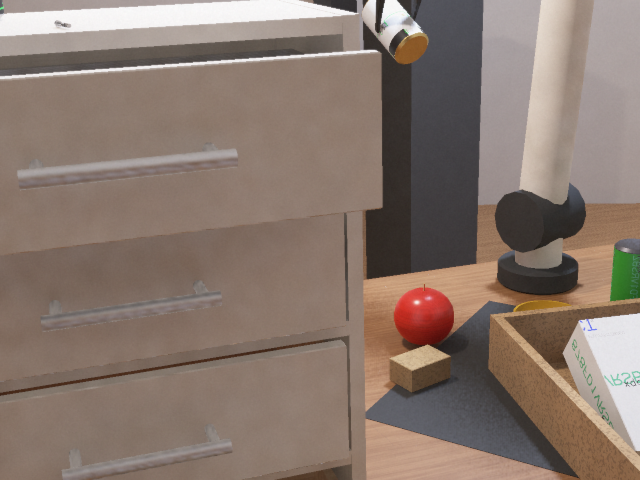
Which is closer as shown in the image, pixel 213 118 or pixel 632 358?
pixel 213 118

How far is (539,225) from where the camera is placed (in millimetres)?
1364

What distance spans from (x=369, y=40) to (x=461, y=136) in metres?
0.39

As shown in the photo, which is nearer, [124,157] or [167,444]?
[124,157]

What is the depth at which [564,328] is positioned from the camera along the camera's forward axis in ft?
3.83

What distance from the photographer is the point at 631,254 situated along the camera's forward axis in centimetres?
119.1

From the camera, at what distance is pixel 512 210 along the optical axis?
1.40 metres

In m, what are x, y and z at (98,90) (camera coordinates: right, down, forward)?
(-0.127, -0.085, 0.525)

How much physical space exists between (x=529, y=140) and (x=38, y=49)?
3.004 ft

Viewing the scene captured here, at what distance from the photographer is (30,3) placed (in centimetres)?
407.7

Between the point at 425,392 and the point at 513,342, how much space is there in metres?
0.12

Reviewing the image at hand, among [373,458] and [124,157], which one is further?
[373,458]

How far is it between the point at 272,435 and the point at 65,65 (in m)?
0.33

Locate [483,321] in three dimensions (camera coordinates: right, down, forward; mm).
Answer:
(234, 117, 1317)

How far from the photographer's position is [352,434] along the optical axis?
0.76 metres

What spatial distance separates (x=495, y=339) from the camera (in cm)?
114.3

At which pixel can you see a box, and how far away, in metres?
(419,368), 1.119 metres

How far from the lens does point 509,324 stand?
1.12 metres
